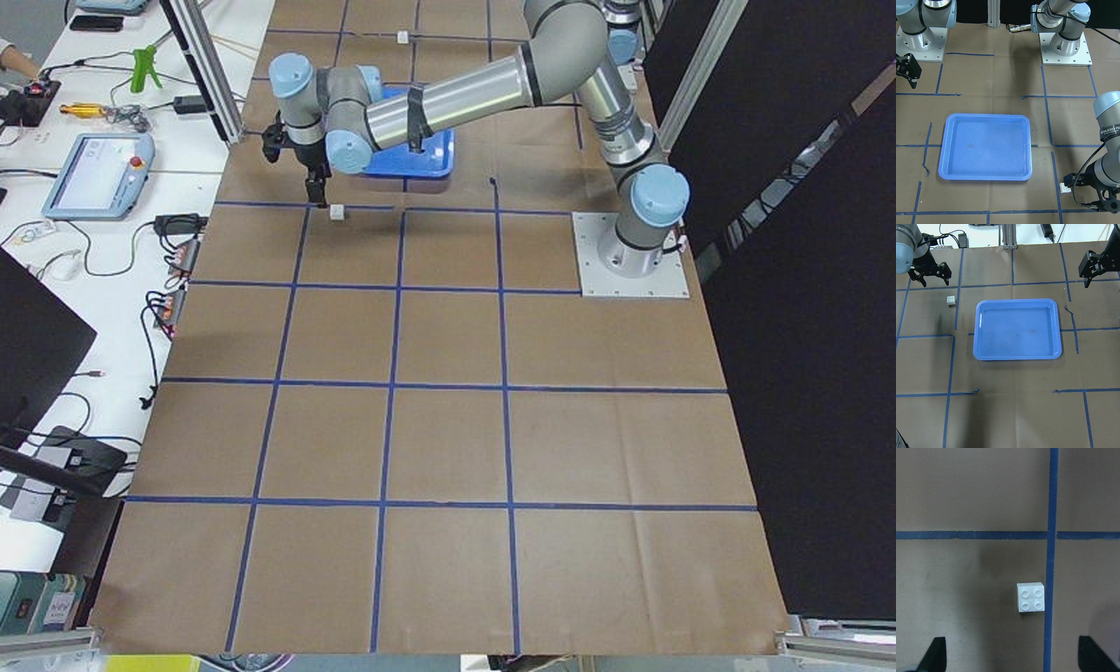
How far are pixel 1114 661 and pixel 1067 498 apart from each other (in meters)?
0.21

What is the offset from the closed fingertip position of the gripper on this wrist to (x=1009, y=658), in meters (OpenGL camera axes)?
(-0.003, -0.066, -0.111)

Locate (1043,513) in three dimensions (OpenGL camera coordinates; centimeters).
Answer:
(4.1, 5.4, -25.2)

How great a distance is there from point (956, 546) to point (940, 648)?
5.47 inches

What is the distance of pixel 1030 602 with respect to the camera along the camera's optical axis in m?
0.24

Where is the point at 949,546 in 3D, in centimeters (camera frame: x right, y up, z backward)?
(-6.8, 1.6, -24.7)

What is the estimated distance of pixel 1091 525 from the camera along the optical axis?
10.18 inches

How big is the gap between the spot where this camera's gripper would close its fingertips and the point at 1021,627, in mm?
110

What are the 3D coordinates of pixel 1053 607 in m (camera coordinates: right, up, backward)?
(0.055, -0.058, -0.266)

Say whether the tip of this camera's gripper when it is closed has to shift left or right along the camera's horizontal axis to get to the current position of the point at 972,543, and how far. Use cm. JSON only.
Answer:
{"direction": "left", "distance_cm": 4.5}

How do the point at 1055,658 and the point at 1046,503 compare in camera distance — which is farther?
the point at 1055,658

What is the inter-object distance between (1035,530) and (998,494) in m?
0.06

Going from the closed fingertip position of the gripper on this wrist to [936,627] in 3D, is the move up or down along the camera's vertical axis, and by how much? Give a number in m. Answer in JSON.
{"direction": "down", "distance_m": 0.024}

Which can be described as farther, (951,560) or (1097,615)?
(1097,615)

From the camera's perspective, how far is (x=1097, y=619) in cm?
27.1

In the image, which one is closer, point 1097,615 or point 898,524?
point 898,524

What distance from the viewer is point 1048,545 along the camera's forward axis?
255 millimetres

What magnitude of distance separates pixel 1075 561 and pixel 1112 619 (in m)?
0.09

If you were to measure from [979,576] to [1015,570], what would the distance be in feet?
0.14

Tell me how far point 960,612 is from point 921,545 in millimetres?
92

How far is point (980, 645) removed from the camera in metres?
0.27

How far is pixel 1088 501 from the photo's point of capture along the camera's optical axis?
25.5 cm

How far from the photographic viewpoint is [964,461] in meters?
0.24

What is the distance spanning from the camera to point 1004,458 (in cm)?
24.3

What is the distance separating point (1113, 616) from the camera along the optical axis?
0.27 metres
